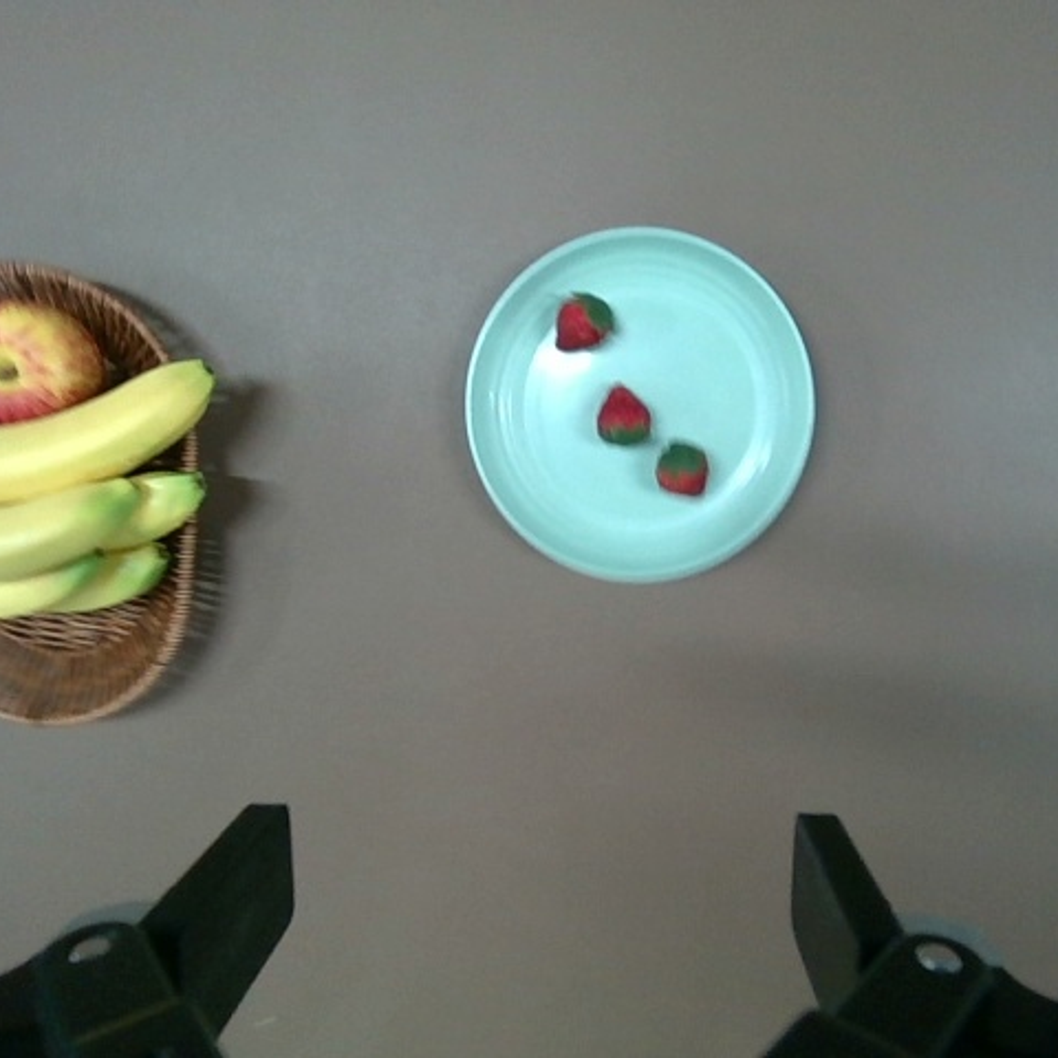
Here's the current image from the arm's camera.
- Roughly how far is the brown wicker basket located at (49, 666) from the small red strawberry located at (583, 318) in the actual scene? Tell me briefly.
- approx 404 mm
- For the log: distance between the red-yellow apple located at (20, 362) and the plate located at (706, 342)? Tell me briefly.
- The distance is about 380 mm.
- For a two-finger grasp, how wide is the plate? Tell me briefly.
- About 199 mm across.
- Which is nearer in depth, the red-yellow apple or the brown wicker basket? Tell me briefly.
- It looks like the red-yellow apple is nearer.
